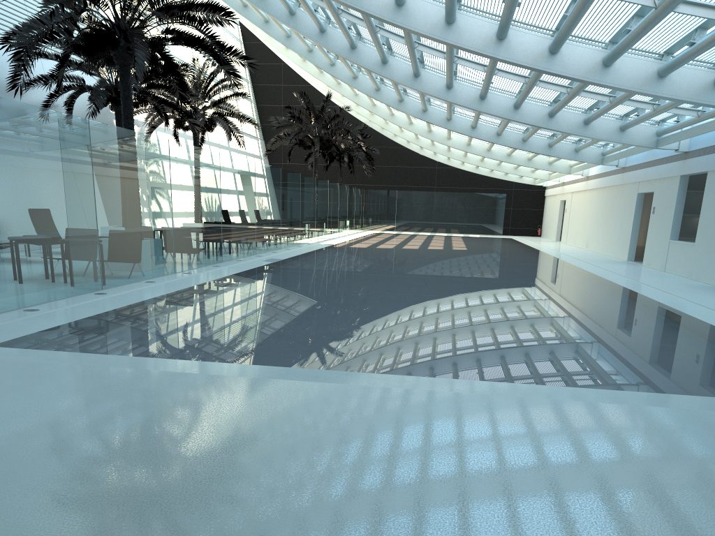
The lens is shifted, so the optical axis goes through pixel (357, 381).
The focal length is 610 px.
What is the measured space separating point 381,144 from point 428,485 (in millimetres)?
40781

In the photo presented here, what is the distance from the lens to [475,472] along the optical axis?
3568 mm

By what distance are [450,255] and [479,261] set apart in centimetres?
215

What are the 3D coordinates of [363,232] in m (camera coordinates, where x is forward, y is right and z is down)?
(37.98, 0.37, -9.27)

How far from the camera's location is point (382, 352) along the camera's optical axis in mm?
6671

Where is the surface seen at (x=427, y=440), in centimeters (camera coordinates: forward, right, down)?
(404, 47, 39)

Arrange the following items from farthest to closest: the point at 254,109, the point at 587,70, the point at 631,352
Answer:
1. the point at 254,109
2. the point at 587,70
3. the point at 631,352

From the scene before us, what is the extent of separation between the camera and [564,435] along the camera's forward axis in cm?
420

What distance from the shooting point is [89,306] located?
28.6 ft

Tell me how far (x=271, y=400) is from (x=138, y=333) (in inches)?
125

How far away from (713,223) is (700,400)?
11383mm

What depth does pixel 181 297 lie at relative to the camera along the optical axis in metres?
9.95

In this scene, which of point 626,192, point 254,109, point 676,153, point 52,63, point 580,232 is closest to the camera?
point 676,153

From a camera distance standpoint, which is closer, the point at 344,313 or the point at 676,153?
the point at 344,313

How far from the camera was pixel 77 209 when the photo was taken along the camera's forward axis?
30.5ft

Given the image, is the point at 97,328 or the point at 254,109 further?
the point at 254,109

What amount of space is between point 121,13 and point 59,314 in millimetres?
7595

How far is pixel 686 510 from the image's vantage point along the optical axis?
10.5ft

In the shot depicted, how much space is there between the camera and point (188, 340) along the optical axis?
6.91 meters

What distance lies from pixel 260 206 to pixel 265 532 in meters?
16.8

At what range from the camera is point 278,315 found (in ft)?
28.3

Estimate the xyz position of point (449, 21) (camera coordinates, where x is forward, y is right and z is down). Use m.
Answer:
(10.75, 1.62, -6.36)

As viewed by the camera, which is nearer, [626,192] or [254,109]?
[626,192]
